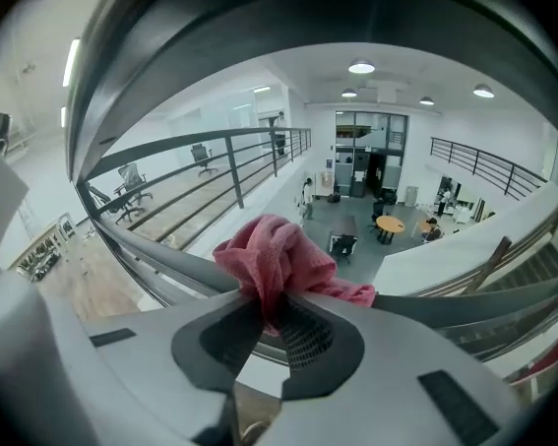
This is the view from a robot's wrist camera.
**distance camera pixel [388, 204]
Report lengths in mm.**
6962 millimeters.

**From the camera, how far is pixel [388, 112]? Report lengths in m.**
The depth is 4.946 meters.

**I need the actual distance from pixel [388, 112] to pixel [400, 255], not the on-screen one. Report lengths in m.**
Looks like 7.171 meters.

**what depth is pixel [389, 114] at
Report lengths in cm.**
The depth is 508.4 centimeters.

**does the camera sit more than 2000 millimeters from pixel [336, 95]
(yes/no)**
Yes.

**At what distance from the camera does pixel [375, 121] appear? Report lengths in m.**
5.507 meters.

